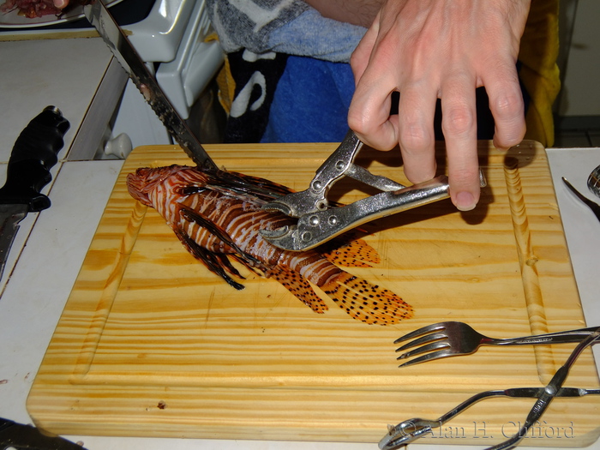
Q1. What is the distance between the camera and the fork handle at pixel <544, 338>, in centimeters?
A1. 57.8 centimetres

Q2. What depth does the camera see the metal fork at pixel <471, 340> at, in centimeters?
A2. 58.4 centimetres

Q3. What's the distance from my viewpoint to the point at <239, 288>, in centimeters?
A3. 63.7 centimetres

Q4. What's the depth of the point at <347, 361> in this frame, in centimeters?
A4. 59.0 centimetres

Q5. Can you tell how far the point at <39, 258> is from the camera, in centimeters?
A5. 69.6 centimetres

